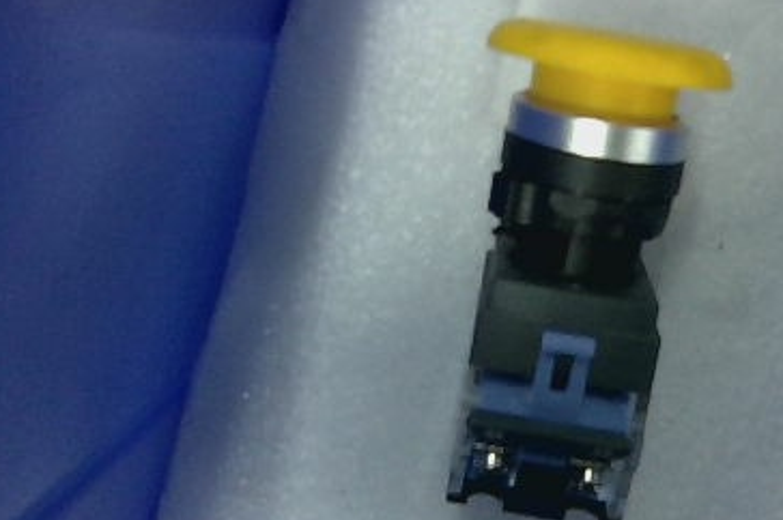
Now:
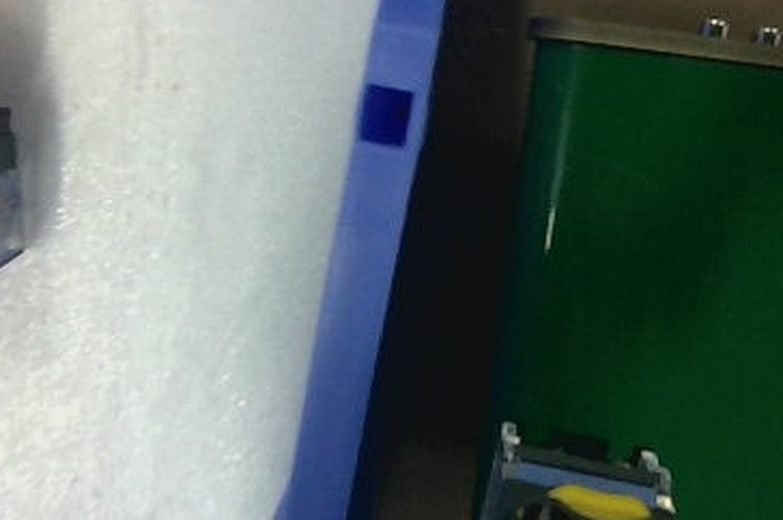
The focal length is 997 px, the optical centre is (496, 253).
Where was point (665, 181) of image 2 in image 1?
out of view
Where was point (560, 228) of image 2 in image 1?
out of view
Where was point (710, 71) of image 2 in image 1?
out of view
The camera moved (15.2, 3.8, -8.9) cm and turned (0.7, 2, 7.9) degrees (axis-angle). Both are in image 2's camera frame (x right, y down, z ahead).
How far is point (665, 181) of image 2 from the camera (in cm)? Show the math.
Match in image 1: out of view, so can't triangulate
Estimated depth ≈ 25.0 cm
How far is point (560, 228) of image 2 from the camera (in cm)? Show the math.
Match in image 1: out of view, so can't triangulate
Estimated depth ≈ 25.0 cm
